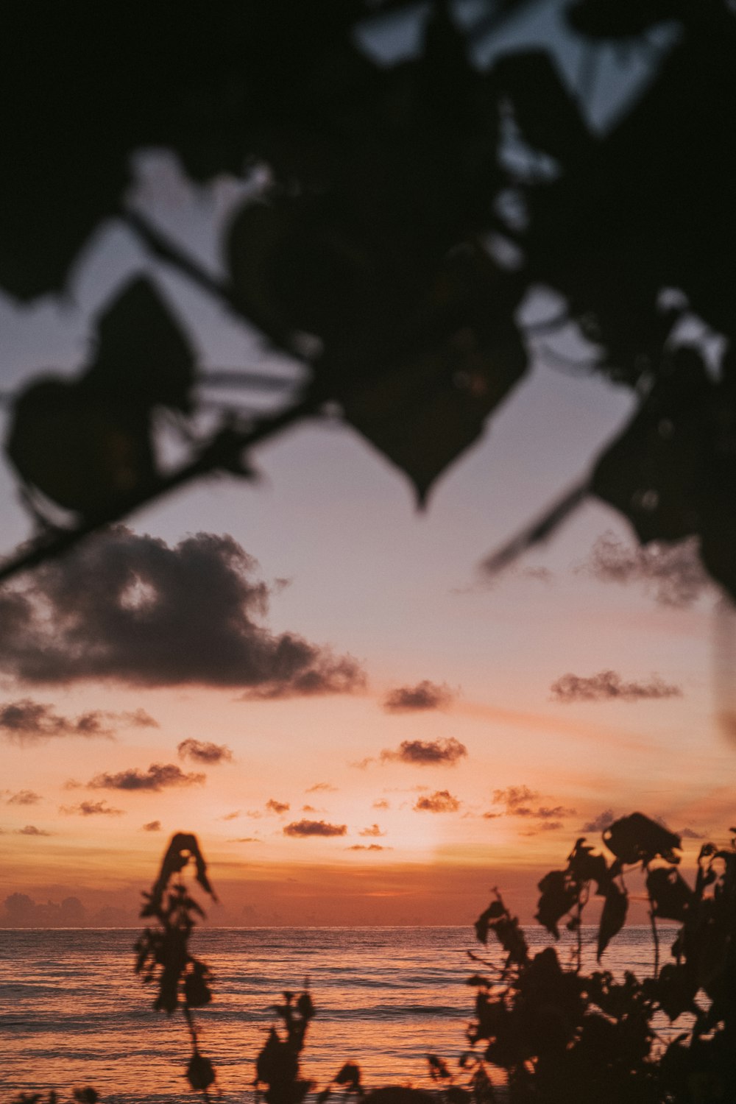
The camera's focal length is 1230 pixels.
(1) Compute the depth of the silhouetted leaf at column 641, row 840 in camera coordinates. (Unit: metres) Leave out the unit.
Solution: 1.45
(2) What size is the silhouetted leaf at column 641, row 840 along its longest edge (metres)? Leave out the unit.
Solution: 0.09
